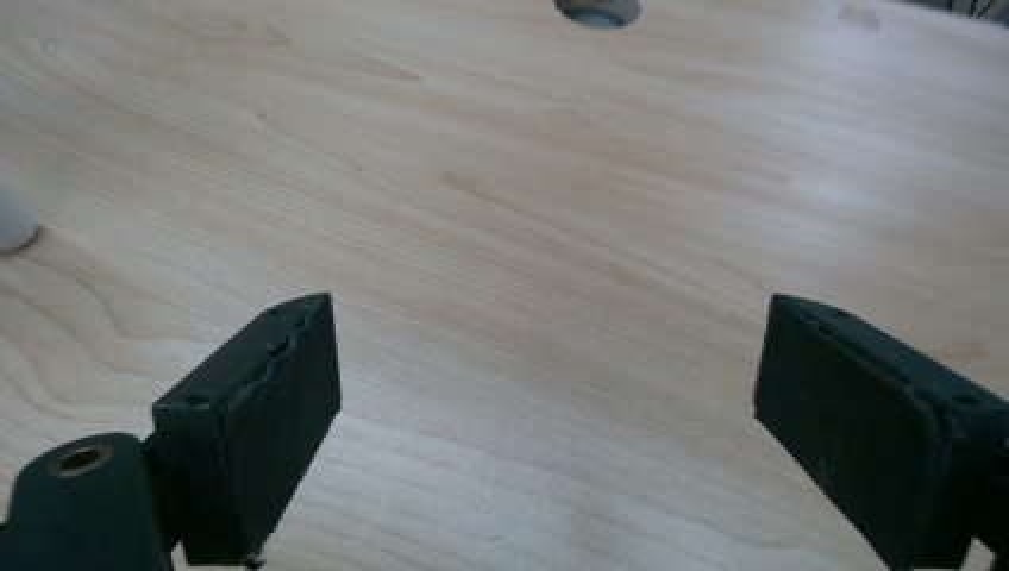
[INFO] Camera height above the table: 163 mm.
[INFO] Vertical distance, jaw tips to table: 64 mm.
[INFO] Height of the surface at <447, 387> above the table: 0 mm.
